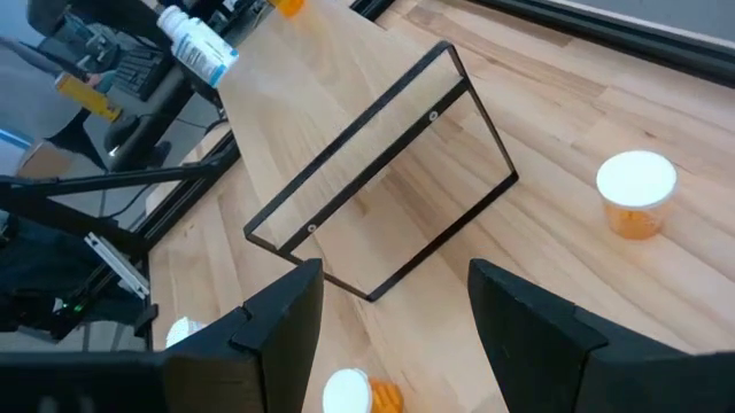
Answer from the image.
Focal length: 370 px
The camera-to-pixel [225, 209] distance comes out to 26.0 in.
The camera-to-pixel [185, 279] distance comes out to 24.8 in.
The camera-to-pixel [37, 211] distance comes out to 23.9 in.
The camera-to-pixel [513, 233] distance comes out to 13.9 in.
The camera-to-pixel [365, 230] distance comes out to 18.0 in.
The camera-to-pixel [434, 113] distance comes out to 11.1 in.
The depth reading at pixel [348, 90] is 13.7 in.
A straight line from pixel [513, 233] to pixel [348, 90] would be 8.1 in long.
